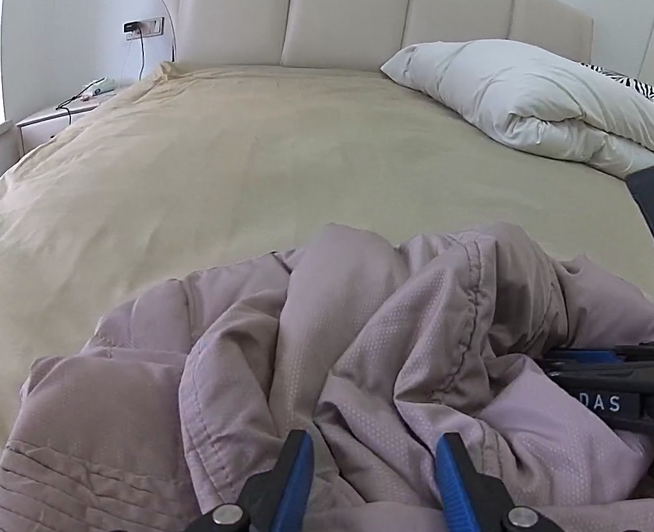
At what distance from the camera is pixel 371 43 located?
4.365 ft

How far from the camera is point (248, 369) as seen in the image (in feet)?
0.43

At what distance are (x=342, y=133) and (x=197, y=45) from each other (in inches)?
41.57

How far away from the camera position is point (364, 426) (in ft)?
0.39

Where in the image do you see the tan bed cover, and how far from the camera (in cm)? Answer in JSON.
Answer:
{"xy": [193, 179], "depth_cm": 42.2}

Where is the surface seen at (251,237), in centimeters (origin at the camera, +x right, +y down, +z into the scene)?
(-6.3, -2.5, 32.3)

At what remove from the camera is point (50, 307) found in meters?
0.23

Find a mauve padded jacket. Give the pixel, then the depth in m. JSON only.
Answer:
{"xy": [371, 383], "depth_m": 0.132}

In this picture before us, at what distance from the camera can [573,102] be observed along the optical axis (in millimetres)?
682

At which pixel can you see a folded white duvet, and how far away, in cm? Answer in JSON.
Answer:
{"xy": [537, 96], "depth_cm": 68.5}

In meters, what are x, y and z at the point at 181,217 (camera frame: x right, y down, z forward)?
(-0.134, -0.049, 0.345)

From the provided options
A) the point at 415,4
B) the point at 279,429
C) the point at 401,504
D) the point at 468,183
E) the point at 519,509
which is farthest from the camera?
the point at 415,4

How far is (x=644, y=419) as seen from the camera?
94mm

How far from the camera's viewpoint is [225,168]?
454mm

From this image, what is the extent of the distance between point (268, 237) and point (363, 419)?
0.23 m

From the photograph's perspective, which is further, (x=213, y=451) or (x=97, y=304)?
(x=97, y=304)

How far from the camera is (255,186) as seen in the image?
0.41 m

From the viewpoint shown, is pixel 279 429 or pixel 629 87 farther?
pixel 629 87

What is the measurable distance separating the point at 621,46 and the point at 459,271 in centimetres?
231.6

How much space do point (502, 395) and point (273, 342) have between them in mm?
92
